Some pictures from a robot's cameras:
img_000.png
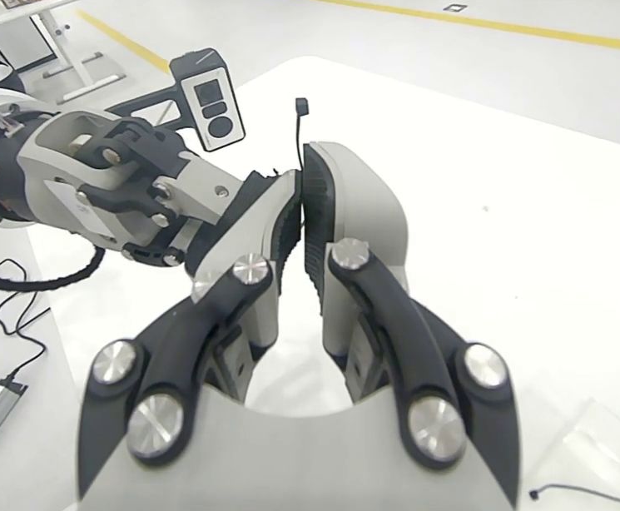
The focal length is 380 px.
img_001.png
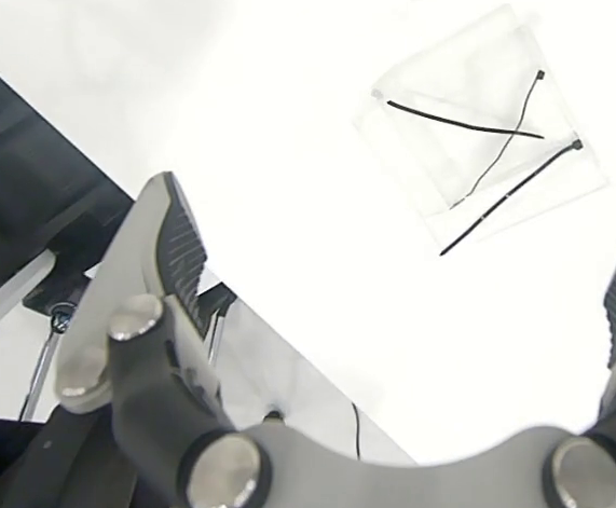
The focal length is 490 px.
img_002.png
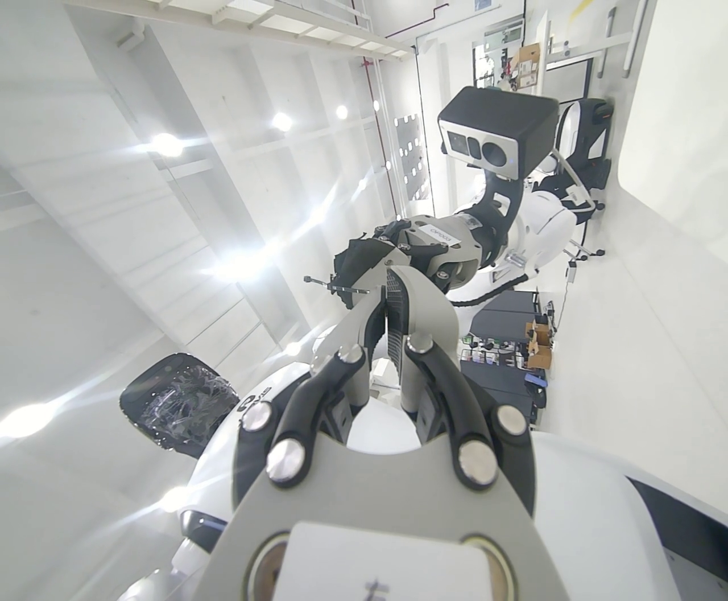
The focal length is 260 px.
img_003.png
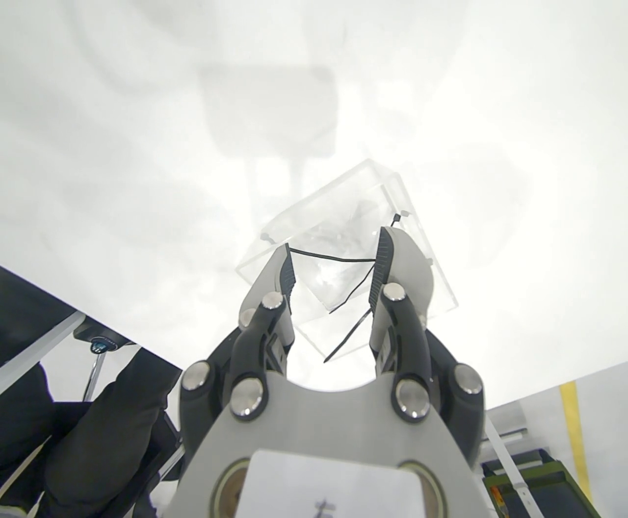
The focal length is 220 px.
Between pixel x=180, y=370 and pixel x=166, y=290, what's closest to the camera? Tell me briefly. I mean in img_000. Going with pixel x=180, y=370.
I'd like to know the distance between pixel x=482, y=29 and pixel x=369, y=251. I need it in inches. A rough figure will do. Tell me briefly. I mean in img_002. Somewhere around 302 inches.
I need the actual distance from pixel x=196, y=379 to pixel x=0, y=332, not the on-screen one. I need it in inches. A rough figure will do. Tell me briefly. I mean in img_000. About 64 inches, straight-line.
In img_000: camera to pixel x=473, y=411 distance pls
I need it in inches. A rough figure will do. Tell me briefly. Its depth is about 3 inches.
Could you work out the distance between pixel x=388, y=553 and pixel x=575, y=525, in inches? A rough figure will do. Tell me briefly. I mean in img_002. Best guess: 14 inches.
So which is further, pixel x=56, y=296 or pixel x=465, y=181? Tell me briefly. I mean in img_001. Pixel x=56, y=296 is more distant.
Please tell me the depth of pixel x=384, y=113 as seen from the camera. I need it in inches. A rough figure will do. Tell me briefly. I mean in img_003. It's roughly 5 inches from the lens.
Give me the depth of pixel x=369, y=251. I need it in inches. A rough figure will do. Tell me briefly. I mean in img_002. It's roughly 7 inches from the lens.
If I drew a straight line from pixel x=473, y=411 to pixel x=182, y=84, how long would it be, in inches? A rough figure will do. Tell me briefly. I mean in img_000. That's roughly 9 inches.
